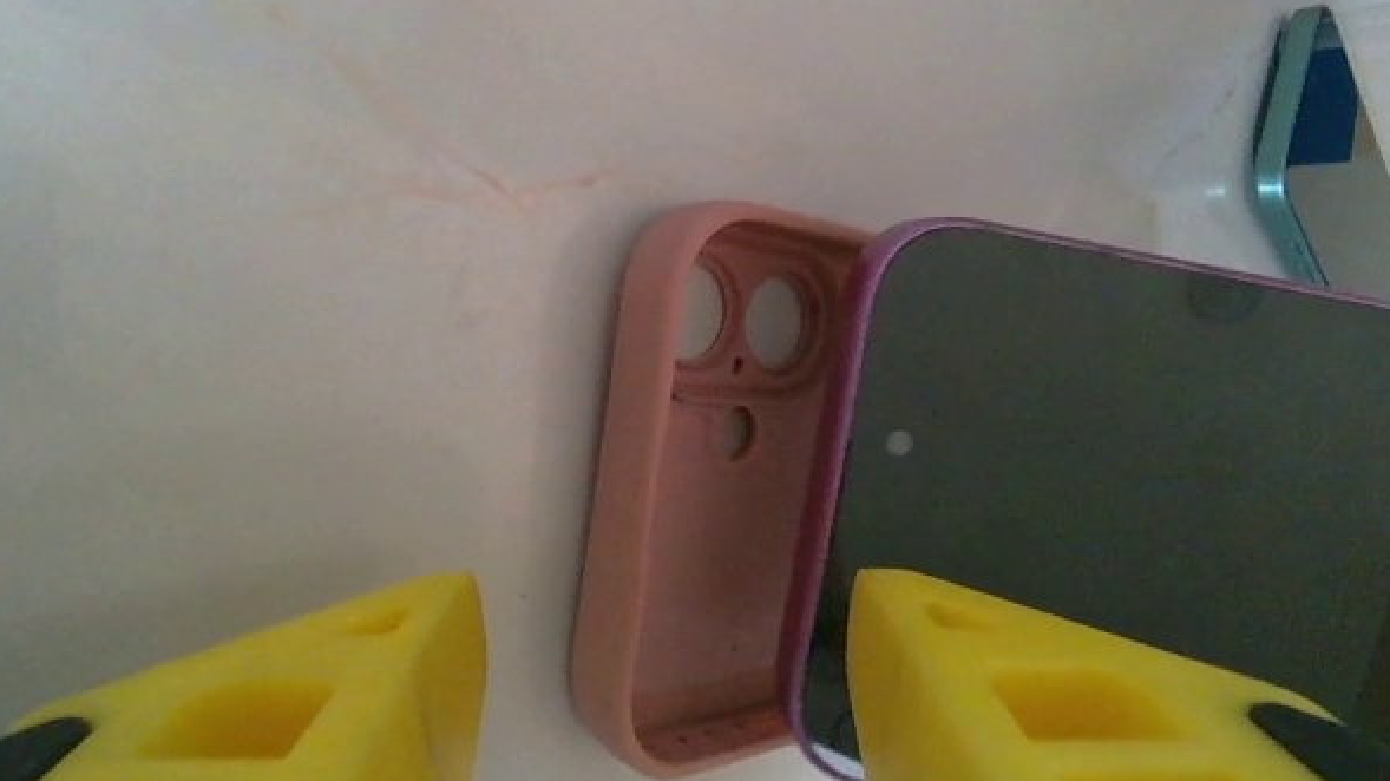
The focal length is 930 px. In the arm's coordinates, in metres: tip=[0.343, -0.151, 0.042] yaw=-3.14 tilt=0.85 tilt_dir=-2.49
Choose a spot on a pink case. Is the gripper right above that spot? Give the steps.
Pink case: at (685, 513)
Where the gripper would land: (526, 564)
Gap right in the picture ≈ 0.024 m
Gap up in the picture ≈ 0.003 m
Picture right, in the arm's axes = (cos(yaw), sin(yaw)) = (cos(-3.14), sin(-3.14)) = (-1.000, -0.002)
Picture up, in the arm's axes = (-sin(yaw), cos(yaw)) = (0.002, -1.000)
Move = gap right × picture right + gap up × picture up = 0.024 × (-1.000, -0.002) + 0.003 × (0.002, -1.000) = (-0.024, -0.003) m
Goal = tip + move = (0.343, -0.151) + (-0.024, -0.003) = (0.319, -0.154) m
Length of the move = √((-0.024)² + (-0.003)²) = 0.024 m
Lined up (within 0.02 m)? 0.024 ≥ 0.02, so no
